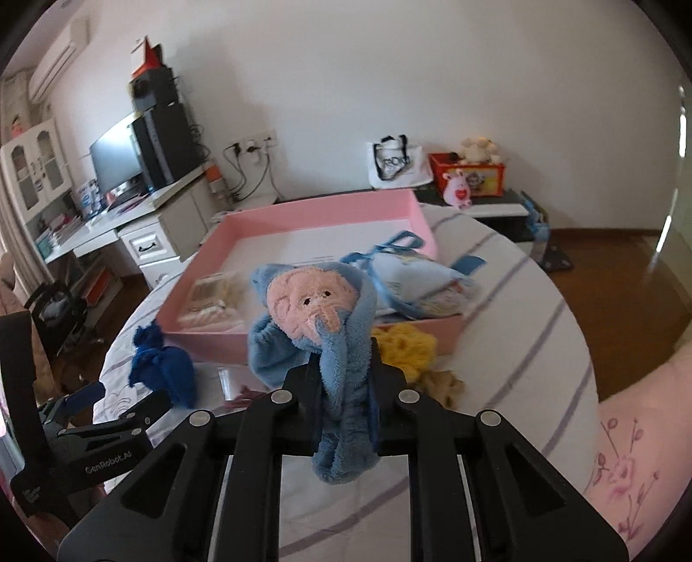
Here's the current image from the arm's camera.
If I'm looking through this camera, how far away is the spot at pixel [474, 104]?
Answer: The spot at pixel [474, 104] sits about 90.7 cm away.
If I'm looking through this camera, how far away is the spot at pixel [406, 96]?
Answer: The spot at pixel [406, 96] sits about 93.1 cm away.
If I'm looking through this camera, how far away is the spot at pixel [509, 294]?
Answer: The spot at pixel [509, 294] sits about 20.1 cm away.
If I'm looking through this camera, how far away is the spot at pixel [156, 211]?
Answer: The spot at pixel [156, 211] sits about 76.3 cm away.
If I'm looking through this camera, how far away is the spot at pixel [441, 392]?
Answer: The spot at pixel [441, 392] sits about 13.3 cm away.
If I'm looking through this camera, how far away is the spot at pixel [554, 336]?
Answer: The spot at pixel [554, 336] sits about 15.7 cm away.
